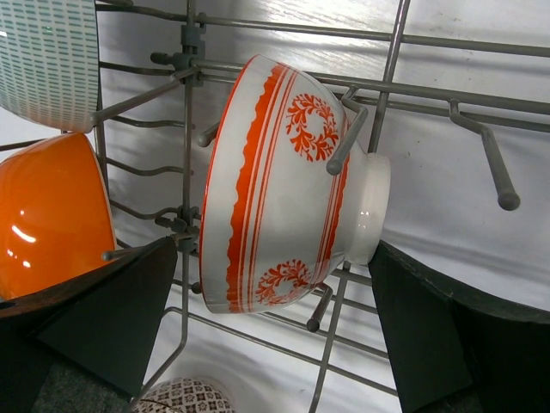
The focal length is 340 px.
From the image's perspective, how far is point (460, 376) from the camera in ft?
0.237

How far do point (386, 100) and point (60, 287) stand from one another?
14.8 centimetres

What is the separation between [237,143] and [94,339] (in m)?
0.068

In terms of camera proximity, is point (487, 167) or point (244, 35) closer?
point (487, 167)

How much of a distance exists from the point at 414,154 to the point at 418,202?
0.094 ft

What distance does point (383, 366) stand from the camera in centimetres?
24.1

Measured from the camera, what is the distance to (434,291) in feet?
0.284

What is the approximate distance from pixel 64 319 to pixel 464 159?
0.628 ft

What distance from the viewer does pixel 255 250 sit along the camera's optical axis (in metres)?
0.111

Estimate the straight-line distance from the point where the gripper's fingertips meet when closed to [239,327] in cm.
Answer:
15.9

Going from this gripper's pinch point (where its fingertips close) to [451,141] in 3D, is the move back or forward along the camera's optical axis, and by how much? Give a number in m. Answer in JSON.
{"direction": "forward", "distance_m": 0.035}

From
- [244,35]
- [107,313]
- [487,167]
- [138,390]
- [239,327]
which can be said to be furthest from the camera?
[239,327]

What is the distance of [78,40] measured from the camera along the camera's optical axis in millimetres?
134

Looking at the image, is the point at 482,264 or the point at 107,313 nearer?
the point at 107,313

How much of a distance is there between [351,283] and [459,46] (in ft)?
0.483

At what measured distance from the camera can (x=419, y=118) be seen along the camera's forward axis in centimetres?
18.7

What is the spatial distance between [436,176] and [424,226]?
0.102ft

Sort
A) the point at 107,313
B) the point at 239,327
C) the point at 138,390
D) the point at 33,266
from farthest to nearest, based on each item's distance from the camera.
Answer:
1. the point at 239,327
2. the point at 33,266
3. the point at 138,390
4. the point at 107,313

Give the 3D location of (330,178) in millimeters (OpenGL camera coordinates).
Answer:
(17, 9, -117)

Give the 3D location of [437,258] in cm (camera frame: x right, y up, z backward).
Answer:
(9.5, -3.3, -20.5)

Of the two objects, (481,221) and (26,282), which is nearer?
(26,282)

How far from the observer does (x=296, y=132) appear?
113 millimetres

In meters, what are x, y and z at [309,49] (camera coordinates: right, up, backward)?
(0.016, 0.090, -0.195)

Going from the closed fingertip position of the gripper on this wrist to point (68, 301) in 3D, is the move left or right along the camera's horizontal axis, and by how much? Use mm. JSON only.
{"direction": "left", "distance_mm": 45}

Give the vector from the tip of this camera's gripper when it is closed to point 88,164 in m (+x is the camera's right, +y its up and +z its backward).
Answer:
(-0.092, 0.039, -0.020)

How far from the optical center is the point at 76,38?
0.133 m

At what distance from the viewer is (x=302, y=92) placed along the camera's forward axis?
0.121 m
